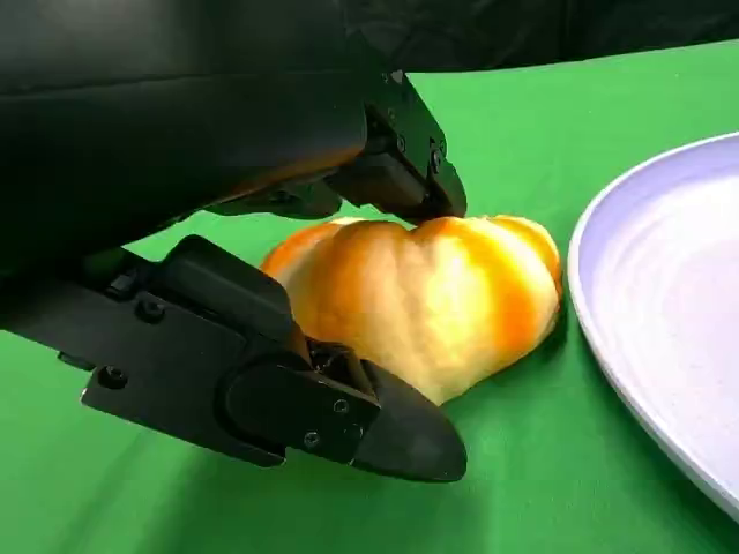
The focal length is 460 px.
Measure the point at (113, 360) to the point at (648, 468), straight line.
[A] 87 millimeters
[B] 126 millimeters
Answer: B
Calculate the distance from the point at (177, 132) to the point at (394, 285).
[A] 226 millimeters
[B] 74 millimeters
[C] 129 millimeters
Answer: B
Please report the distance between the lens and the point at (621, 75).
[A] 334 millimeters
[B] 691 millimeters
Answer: A
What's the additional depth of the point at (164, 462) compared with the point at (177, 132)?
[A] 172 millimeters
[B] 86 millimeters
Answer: B
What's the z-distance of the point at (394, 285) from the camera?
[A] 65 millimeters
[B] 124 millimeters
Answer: B
